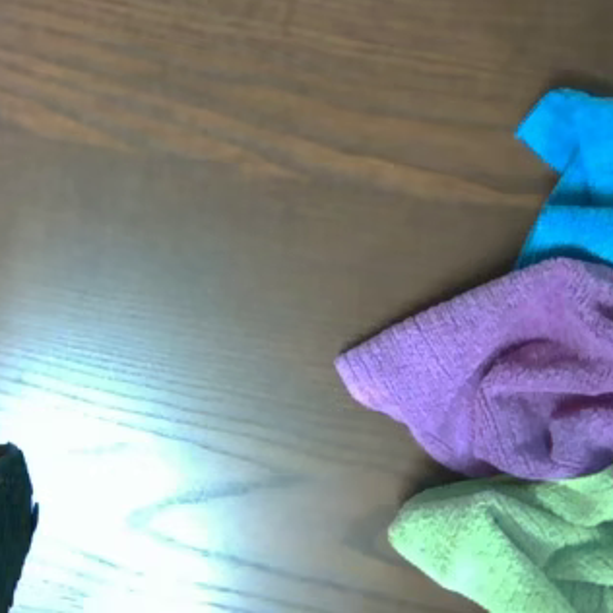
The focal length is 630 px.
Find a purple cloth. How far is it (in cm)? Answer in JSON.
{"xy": [571, 363], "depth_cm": 34.1}
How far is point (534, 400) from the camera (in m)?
0.353
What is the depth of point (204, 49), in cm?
37.9
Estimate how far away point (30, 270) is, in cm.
38.3
